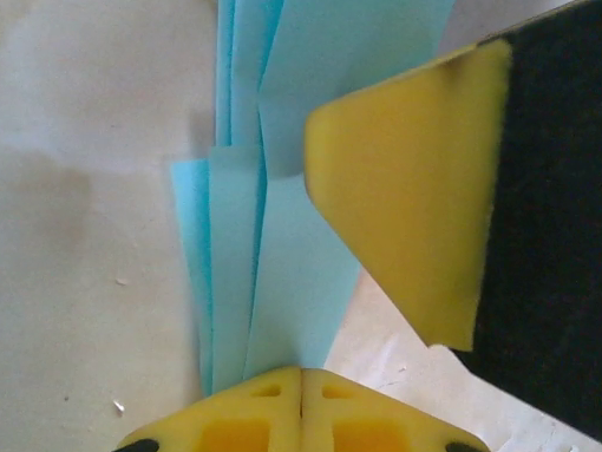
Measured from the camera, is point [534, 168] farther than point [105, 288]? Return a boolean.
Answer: false
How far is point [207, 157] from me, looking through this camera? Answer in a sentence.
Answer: It's roughly 7.8cm from the lens.
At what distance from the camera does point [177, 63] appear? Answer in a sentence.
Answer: It's 7.3cm away.
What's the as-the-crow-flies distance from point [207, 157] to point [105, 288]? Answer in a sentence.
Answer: It's about 2.6cm.
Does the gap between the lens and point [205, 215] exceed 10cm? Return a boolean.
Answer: false
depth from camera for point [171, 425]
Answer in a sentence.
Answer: Its depth is about 6.8cm.
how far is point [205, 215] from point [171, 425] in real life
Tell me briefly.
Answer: Around 3.3cm.
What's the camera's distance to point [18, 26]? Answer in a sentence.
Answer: It's about 6.0cm away.
